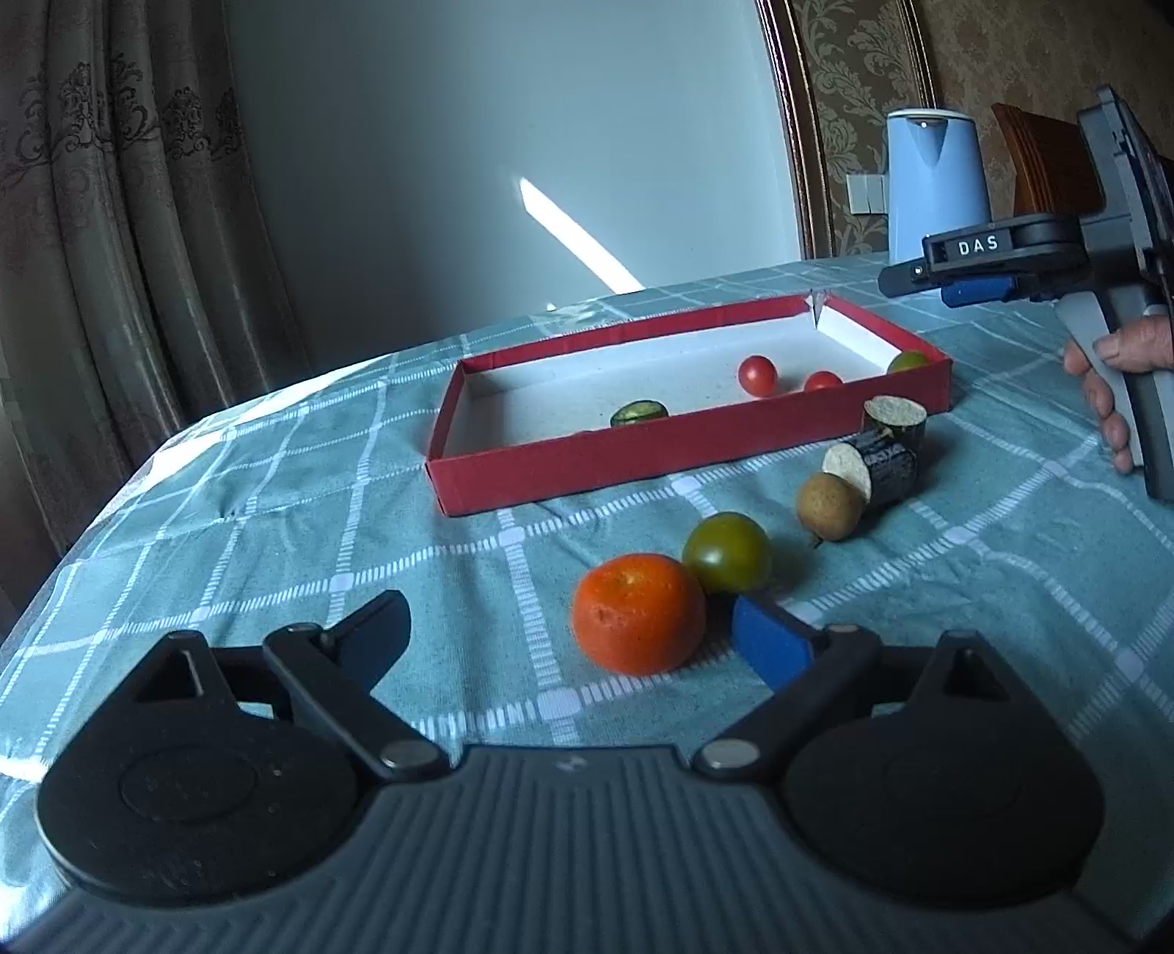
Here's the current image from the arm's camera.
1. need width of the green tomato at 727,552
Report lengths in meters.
0.032
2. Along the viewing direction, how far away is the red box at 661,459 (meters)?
0.276
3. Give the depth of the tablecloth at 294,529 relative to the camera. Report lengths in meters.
0.301
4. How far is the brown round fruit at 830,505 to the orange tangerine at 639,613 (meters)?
0.096
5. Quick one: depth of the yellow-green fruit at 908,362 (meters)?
0.281
